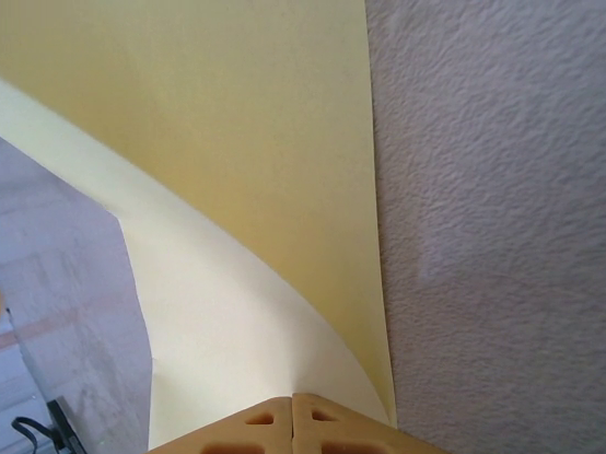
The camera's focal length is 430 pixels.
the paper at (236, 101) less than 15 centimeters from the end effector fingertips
Yes.
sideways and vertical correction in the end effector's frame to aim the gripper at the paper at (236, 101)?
1.1 centimeters to the left / 6.4 centimeters up.
